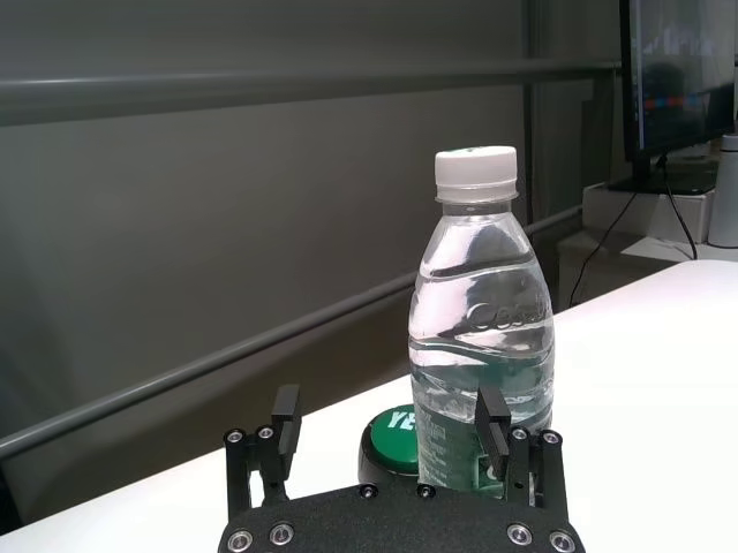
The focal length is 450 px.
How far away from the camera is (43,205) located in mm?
605

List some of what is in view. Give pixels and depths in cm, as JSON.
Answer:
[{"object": "bottle", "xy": [483, 333], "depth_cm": 17.0}]

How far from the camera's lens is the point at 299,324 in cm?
68.1

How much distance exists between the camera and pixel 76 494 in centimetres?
72.4

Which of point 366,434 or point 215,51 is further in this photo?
point 215,51

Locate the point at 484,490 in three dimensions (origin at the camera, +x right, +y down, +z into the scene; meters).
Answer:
(0.051, 0.091, 0.191)

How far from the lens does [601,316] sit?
50.9 centimetres

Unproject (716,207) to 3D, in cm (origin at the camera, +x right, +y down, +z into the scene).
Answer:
(70.7, -13.7, 90.1)

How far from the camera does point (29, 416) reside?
0.65 m

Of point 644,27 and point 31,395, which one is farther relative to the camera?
point 644,27

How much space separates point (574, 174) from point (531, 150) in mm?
266

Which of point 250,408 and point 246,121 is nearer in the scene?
point 246,121

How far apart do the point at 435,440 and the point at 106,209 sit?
63.4cm

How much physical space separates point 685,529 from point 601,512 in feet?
0.14

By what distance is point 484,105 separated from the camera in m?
1.11

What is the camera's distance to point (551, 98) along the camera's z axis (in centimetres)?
127.3

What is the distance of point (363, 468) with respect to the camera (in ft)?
1.00

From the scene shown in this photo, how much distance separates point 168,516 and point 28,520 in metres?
0.59
